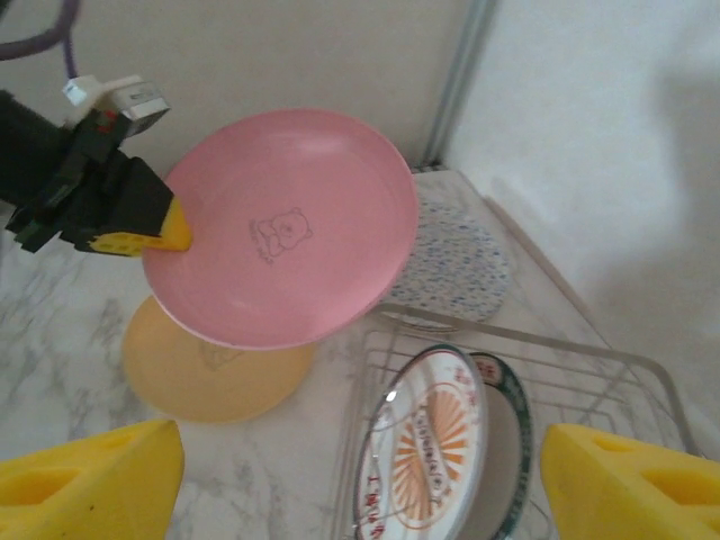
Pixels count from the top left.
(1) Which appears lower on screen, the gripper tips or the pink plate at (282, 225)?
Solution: the gripper tips
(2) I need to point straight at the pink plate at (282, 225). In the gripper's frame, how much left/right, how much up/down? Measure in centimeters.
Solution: left 6.2 centimeters, down 3.6 centimeters
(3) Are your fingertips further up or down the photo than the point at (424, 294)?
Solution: down
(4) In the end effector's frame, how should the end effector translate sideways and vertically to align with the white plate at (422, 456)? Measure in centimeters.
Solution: right 4.7 centimeters, down 20.5 centimeters
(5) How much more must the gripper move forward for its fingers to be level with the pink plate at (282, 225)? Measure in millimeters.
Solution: 252 millimeters
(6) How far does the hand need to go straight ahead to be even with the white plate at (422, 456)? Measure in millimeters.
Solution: 188 millimeters
